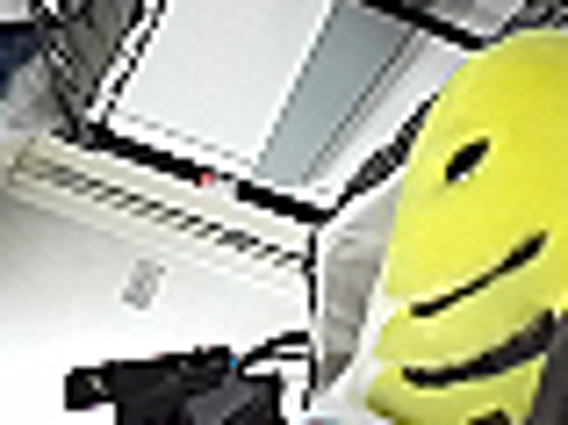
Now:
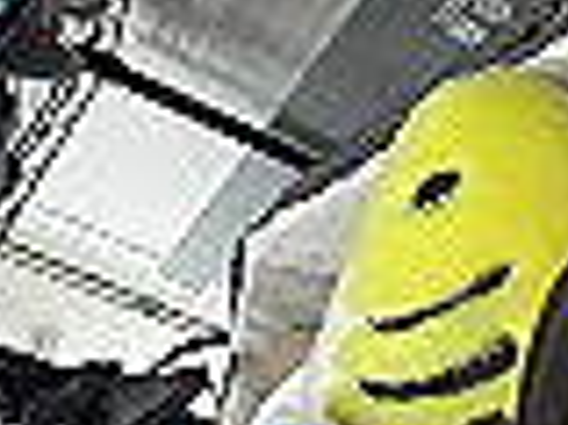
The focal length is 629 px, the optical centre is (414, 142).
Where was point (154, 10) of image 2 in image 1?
out of view
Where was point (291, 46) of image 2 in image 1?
out of view
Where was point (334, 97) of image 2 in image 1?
out of view
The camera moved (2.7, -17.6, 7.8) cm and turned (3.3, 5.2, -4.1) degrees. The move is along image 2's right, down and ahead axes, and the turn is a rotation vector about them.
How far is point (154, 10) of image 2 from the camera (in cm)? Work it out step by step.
In image 1: out of view, so can't triangulate
Depth by eye ≈ 73.0 cm
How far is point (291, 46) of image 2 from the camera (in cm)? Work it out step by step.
In image 1: out of view, so can't triangulate
Depth by eye ≈ 71.7 cm
